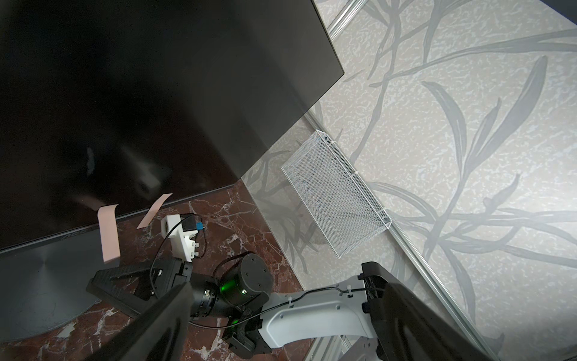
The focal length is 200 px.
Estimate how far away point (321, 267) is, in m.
0.780
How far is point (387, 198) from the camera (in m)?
0.656
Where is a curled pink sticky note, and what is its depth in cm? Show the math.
Location: (157, 205)
Opposite edges: (139, 228), (166, 193)
Size in the image = sqrt((166 - 139)^2 + (228 - 193)^2) = 44 px
Actual size: about 7.6 cm
Distance from the camera = focal length * actual size / size in the image = 200 * 7.6 / 44 = 34.5 cm
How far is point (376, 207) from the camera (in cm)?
63.7
